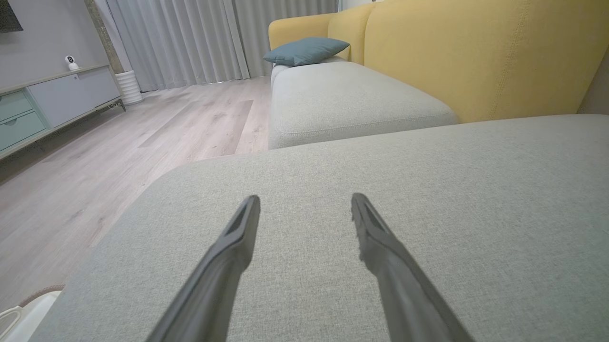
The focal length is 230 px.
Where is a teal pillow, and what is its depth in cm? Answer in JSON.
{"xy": [307, 49], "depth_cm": 157.4}
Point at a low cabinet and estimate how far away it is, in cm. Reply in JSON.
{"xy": [48, 101], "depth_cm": 166.1}
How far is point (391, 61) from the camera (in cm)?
112.1
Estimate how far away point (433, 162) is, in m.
0.350
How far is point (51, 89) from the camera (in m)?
1.694
